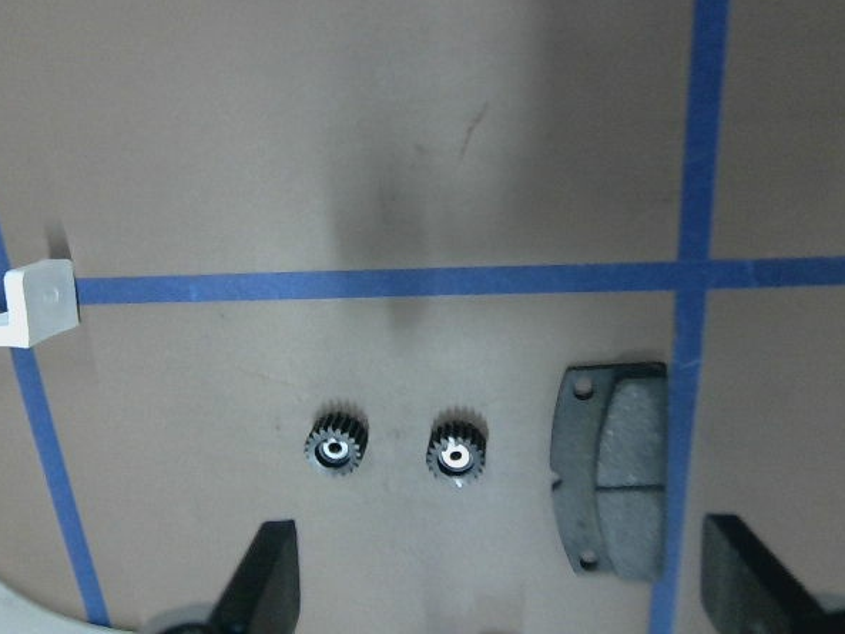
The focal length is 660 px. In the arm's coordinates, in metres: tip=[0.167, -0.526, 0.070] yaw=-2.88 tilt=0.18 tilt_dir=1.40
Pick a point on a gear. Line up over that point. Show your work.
Gear: pixel (337, 440)
Spot straight below the gripper: (497, 395)
Offset right in the picture ≈ -0.057 m
Offset up in the picture ≈ -0.016 m
Picture right, in the arm's axes = (cos(yaw), sin(yaw)) = (cos(-2.88), sin(-2.88)) = (-0.966, -0.259)
Picture up, in the arm's axes = (-sin(yaw), cos(yaw)) = (0.259, -0.966)
Move = offset right × picture right + offset up × picture up = -0.057 × (-0.966, -0.259) + (-0.016) × (0.259, -0.966) = (0.051, 0.030) m
Goal = tip + move = (0.167, -0.526) + (0.051, 0.030) = (0.218, -0.496) m
Length of the move = √(0.051² + 0.030²) = 0.059 m
Lined up already (within 0.02 m)? 0.059 ≥ 0.02, so no
